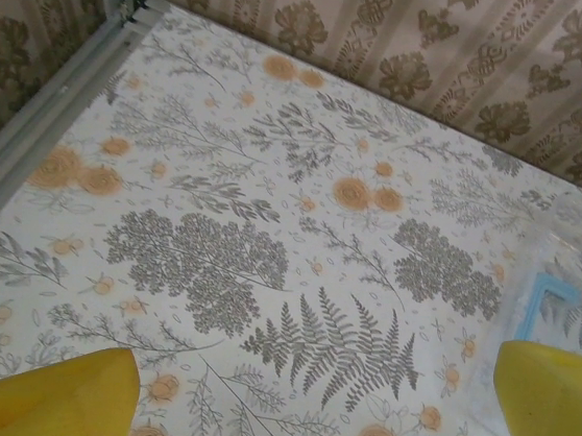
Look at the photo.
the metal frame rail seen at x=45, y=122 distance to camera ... 15.2 in.
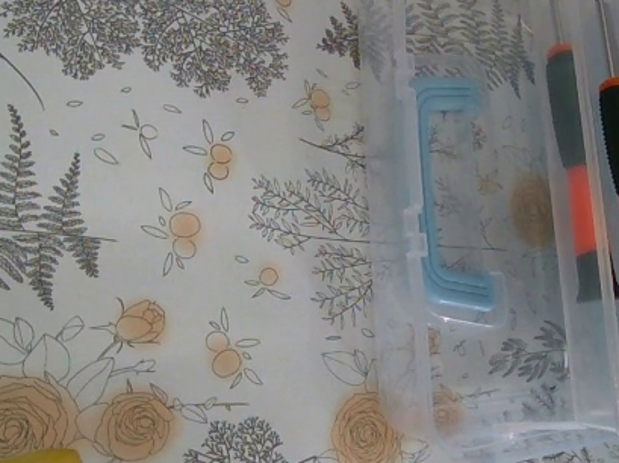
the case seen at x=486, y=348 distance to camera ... 12.5 in.
